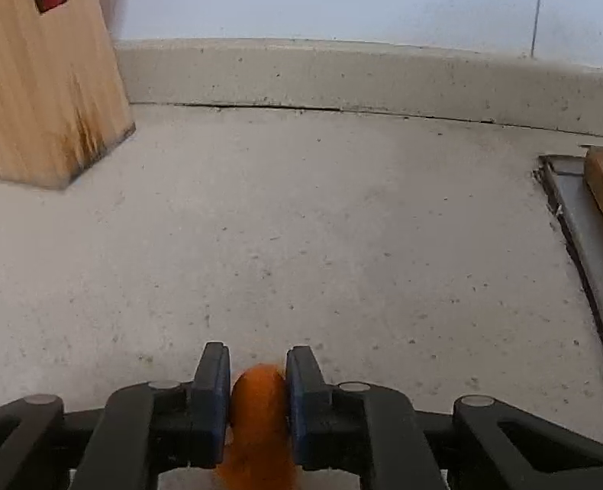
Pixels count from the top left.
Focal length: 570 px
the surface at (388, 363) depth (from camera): 0.18 metres
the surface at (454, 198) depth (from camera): 0.26 metres
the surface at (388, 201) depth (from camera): 0.26 metres
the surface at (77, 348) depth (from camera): 0.18 metres
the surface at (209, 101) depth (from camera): 0.35 metres
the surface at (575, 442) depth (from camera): 0.08 metres
